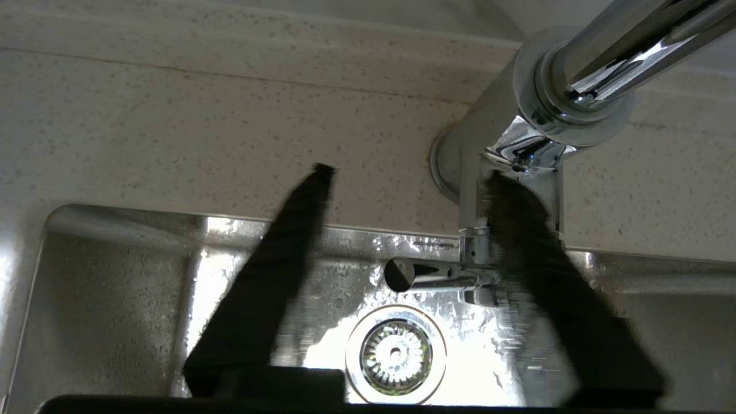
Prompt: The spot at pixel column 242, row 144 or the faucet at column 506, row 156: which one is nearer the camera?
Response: The faucet at column 506, row 156 is the nearer one.

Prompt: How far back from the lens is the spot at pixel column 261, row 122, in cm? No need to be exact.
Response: 25cm or so.

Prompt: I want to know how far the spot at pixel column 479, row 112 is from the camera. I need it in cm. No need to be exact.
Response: Roughly 17cm.

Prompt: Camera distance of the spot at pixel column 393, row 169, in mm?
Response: It's roughly 250mm from the lens.

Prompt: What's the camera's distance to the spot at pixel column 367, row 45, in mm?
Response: Approximately 217mm.

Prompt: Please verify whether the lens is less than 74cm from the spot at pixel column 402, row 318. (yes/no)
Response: Yes.

